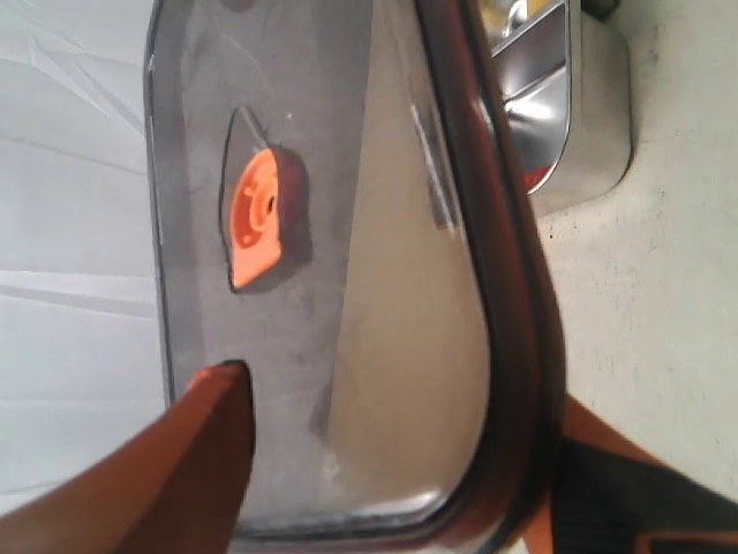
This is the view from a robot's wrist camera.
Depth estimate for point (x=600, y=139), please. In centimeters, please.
about 32.6 centimeters

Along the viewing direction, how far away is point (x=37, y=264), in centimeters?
about 65.3 centimeters

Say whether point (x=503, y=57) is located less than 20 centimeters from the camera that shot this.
no

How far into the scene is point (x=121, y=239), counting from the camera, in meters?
about 0.694 meters

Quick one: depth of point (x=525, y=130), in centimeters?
about 44.9 centimeters

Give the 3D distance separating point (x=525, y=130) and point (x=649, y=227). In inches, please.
about 6.0 inches

